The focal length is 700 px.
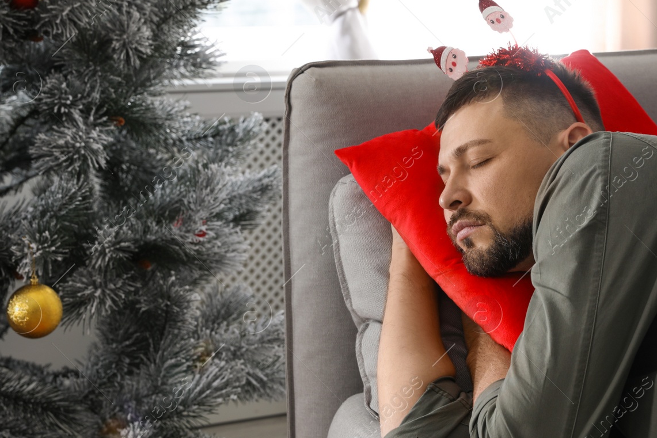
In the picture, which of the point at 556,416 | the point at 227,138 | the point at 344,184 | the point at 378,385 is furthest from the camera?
the point at 227,138

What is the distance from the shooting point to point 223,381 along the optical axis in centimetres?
133

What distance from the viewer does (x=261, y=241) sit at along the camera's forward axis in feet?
6.99

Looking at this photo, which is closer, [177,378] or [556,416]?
[556,416]

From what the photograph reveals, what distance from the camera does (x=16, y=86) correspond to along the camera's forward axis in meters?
1.30

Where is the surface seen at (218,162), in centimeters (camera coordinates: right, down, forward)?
(-22, -11, 141)

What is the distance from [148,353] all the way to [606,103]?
983mm

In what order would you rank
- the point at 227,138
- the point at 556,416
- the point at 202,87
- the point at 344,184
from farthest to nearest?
the point at 202,87
the point at 227,138
the point at 344,184
the point at 556,416

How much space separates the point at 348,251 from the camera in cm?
112

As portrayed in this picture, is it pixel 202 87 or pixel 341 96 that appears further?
pixel 202 87

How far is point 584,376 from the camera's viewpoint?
0.70 metres

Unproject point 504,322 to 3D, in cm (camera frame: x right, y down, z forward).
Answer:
(23, 14, 91)

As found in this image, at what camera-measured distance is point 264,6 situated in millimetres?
2194

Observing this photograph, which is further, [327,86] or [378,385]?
[327,86]

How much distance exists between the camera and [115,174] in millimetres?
1348

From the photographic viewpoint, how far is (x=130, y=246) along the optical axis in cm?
125

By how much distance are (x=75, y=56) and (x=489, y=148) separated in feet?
2.47

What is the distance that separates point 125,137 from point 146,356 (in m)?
0.43

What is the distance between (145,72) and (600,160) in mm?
870

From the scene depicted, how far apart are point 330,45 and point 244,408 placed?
1128 mm

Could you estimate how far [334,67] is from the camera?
1226mm

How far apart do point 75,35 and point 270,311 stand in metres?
1.12

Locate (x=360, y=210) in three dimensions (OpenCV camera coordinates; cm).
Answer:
(5, -1, 112)
